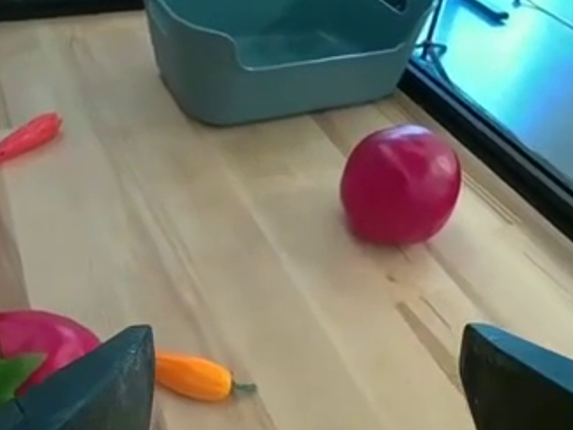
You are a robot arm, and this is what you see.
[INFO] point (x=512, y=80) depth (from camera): 258.1cm
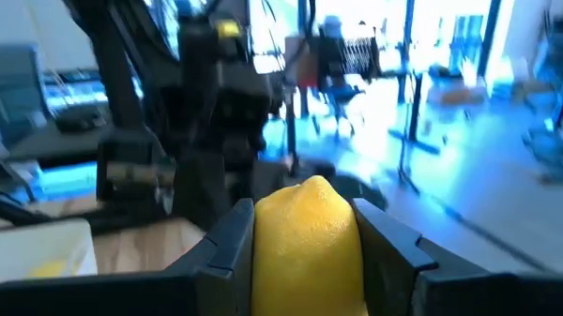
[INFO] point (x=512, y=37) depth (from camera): 435.1cm
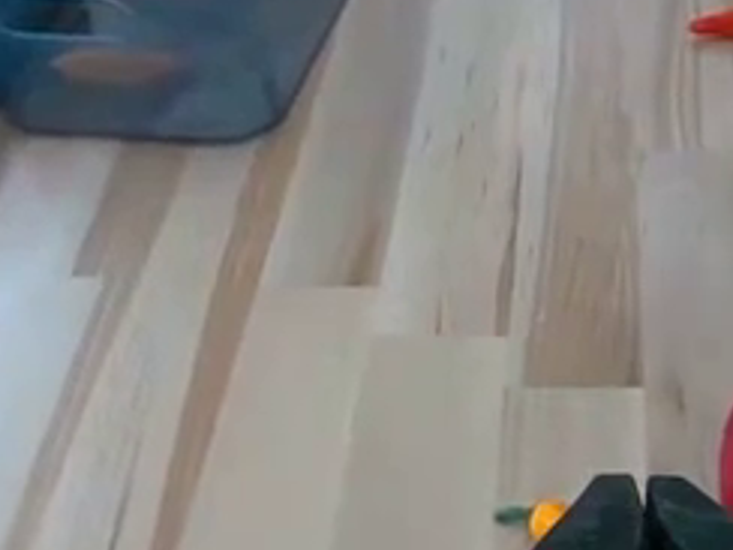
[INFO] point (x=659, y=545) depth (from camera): 8.3cm
